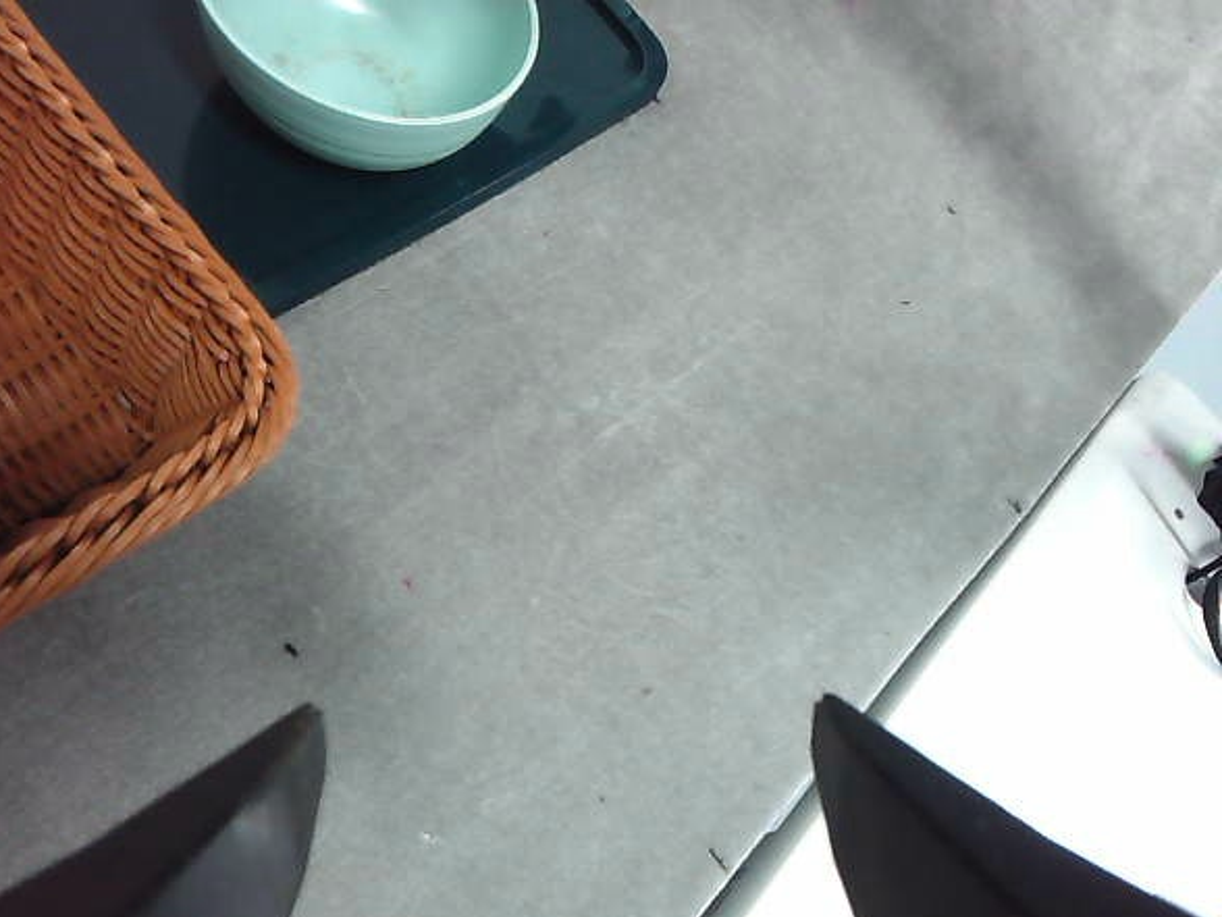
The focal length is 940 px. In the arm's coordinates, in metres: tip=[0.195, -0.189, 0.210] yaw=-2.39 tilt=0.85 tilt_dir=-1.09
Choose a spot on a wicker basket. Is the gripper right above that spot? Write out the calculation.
Wicker basket: pixel (111, 369)
Going straight down, the gripper lands at: (392, 861)
Offset right in the image ≈ -0.102 m
Offset up in the image ≈ 0.136 m
Image right, in the arm's axes = (cos(yaw), sin(yaw)) = (cos(-2.39), sin(-2.39)) = (-0.731, -0.683)
Image up, in the arm's axes = (-sin(yaw), cos(yaw)) = (0.683, -0.731)
Move = offset right × image right + offset up × image up = -0.102 × (-0.731, -0.683) + 0.136 × (0.683, -0.731) = (0.167, -0.030) m
New position = tip + move = (0.195, -0.189) + (0.167, -0.030) = (0.362, -0.219) m
Length of the move = √(0.167² + (-0.030)²) = 0.170 m
Lined up (within 0.02 m)? 0.170 ≥ 0.02, so no
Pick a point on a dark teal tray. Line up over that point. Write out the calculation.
Dark teal tray: pixel (300, 223)
Going straight down, the gripper lands at: (392, 861)
Offset right in the image ≈ -0.055 m
Offset up in the image ≈ 0.215 m
Image right, in the arm's axes = (cos(yaw), sin(yaw)) = (cos(-2.39), sin(-2.39)) = (-0.731, -0.683)
Image up, in the arm's axes = (-sin(yaw), cos(yaw)) = (0.683, -0.731)
Move = offset right × image right + offset up × image up = -0.055 × (-0.731, -0.683) + 0.215 × (0.683, -0.731) = (0.187, -0.120) m
New position = tip + move = (0.195, -0.189) + (0.187, -0.120) = (0.382, -0.309) m
Length of the move = √(0.187² + (-0.120)²) = 0.222 m
Lined up before moving (within 0.02 m)? 0.222 ≥ 0.02, so no
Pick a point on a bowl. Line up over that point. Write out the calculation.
Bowl: pixel (375, 84)
Going straight down, the gripper lands at: (392, 861)
Offset right in the image ≈ -0.035 m
Offset up in the image ≈ 0.288 m
Image right, in the arm's axes = (cos(yaw), sin(yaw)) = (cos(-2.39), sin(-2.39)) = (-0.731, -0.683)
Image up, in the arm's axes = (-sin(yaw), cos(yaw)) = (0.683, -0.731)
Move = offset right × image right + offset up × image up = -0.035 × (-0.731, -0.683) + 0.288 × (0.683, -0.731) = (0.222, -0.187) m
New position = tip + move = (0.195, -0.189) + (0.222, -0.187) = (0.417, -0.376) m
Length of the move = √(0.222² + (-0.187)²) = 0.290 m
Lined up before moving (within 0.02 m)? 0.290 ≥ 0.02, so no
